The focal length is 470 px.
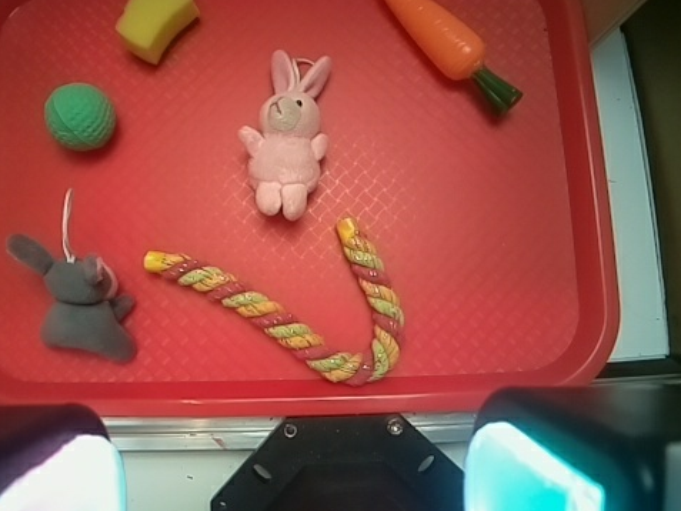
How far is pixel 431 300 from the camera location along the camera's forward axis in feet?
0.982

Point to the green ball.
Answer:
[82, 116]

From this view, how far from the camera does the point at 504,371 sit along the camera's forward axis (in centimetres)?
29.9

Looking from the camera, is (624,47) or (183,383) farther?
(624,47)

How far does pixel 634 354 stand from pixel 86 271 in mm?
340

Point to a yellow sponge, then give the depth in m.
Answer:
[157,13], 0.283 m

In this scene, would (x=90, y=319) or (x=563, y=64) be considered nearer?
(x=90, y=319)

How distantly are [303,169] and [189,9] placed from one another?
13.4 cm

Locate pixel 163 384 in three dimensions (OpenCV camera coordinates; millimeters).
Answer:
(-107, 79, 275)

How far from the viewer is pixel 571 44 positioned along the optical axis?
0.317m

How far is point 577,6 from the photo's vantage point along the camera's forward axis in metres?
0.320

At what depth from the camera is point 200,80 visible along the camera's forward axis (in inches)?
11.86

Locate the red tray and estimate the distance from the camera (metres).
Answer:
(518, 199), 0.313 metres

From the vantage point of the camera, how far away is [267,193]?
26.9 cm

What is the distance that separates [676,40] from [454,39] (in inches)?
5.50

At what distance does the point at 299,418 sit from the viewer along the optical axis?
10.24 inches

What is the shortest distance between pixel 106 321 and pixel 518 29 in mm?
328

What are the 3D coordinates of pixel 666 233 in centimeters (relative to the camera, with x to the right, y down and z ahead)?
(21.5, -1.5, 32.1)

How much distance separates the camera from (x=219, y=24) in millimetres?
307

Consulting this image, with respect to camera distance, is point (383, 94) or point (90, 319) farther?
point (383, 94)
